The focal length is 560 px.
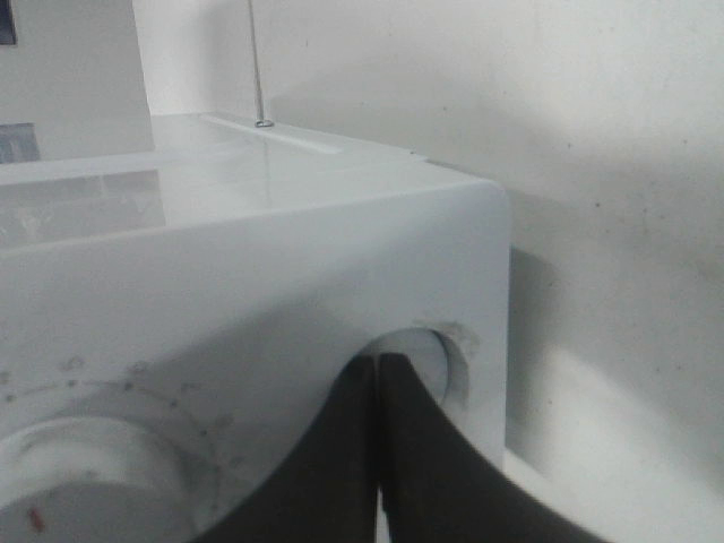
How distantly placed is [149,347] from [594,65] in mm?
104

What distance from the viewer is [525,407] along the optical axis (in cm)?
15.1

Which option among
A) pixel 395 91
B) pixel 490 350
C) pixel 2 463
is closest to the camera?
pixel 2 463

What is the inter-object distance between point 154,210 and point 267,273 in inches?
1.00

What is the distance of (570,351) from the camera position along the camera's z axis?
13.4cm

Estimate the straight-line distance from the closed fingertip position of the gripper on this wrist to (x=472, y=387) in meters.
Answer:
0.025

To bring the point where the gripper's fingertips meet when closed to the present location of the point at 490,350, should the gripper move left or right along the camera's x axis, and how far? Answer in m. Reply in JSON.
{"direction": "right", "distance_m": 0.028}

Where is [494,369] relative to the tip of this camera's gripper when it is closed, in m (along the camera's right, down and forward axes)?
(0.030, -0.005, 0.007)

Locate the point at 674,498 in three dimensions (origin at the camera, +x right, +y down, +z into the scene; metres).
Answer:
(0.062, 0.049, 0.113)

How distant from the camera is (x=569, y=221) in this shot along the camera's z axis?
13.1cm

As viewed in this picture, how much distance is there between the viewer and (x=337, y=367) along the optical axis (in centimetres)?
10.9

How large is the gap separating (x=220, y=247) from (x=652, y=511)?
0.102 meters

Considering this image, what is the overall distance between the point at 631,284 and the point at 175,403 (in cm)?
9.1

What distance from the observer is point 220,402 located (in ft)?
0.330

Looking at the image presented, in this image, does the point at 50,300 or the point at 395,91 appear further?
the point at 395,91

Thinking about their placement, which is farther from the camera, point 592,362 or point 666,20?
point 592,362

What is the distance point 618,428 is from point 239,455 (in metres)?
0.081

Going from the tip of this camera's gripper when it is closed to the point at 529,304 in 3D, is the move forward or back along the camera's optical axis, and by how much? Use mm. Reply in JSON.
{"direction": "forward", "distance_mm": 25}

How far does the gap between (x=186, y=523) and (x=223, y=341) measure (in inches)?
1.12

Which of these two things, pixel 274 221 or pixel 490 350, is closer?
pixel 274 221

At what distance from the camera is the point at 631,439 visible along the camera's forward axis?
0.121m

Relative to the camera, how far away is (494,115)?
0.151 m

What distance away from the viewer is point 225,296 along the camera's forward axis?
0.097 metres

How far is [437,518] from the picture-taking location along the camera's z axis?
0.212 feet

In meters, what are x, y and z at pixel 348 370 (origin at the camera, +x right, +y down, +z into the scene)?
(-0.002, 0.023, 0.108)

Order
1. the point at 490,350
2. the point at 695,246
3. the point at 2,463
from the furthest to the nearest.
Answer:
the point at 490,350
the point at 695,246
the point at 2,463

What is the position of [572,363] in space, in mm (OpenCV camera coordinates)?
(50, 27, 134)
